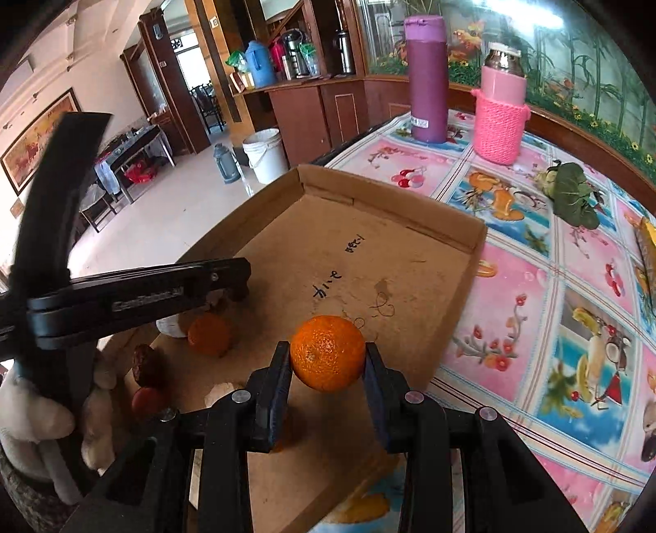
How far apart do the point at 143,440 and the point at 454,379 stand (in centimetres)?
16.5

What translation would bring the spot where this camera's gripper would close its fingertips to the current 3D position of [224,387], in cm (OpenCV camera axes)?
(-6.3, 2.9, 1.0)

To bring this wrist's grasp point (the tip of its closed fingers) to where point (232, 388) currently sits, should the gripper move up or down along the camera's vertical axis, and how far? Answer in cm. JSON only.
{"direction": "down", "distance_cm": 2.8}

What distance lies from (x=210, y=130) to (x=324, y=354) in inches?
179.87

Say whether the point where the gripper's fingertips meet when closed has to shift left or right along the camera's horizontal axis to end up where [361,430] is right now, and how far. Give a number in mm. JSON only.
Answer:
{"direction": "right", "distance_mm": 21}

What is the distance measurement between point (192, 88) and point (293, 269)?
14.547 ft

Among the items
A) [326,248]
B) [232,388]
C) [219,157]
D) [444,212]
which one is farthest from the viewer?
[219,157]

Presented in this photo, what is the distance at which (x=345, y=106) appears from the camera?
113.8cm

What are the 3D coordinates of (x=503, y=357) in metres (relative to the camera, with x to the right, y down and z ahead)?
(0.125, 0.052, 0.137)

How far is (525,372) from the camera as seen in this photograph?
12.6 cm

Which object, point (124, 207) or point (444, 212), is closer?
point (444, 212)

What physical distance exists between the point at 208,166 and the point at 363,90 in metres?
2.044

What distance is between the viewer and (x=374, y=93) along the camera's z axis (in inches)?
40.93

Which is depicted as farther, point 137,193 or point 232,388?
point 137,193

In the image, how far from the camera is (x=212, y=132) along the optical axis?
332.0 centimetres

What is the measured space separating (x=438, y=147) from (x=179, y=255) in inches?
65.59

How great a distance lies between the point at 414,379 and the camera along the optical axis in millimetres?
140

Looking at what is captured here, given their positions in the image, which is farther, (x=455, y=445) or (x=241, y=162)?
(x=241, y=162)

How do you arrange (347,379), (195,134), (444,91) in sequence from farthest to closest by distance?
1. (195,134)
2. (444,91)
3. (347,379)

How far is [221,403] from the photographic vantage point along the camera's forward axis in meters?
0.072

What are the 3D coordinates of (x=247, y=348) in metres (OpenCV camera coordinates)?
(-0.055, 0.048, 0.173)

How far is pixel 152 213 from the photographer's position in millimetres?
2055

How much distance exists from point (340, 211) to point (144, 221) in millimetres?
2596

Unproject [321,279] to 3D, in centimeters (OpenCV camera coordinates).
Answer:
(-0.2, -0.3, 19.9)

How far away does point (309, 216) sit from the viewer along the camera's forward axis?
252 mm

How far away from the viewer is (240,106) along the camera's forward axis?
1.549m

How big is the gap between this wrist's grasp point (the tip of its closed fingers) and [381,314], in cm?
6.0
